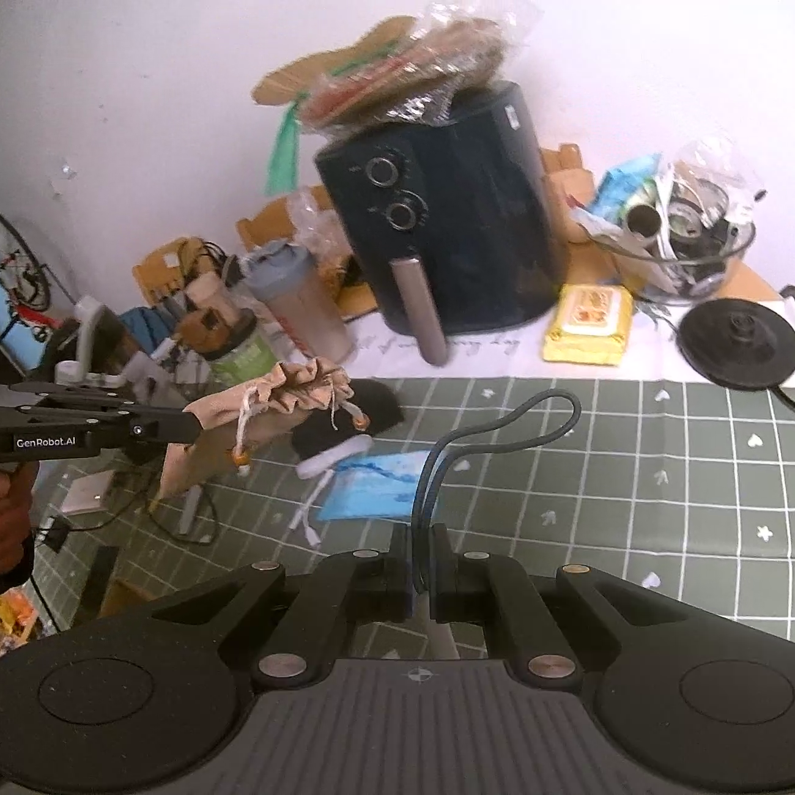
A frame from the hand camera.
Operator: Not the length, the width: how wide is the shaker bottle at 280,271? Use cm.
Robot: 7.2cm
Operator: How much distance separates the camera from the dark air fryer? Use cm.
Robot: 43.3cm
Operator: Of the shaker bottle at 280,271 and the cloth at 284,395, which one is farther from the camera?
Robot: the shaker bottle
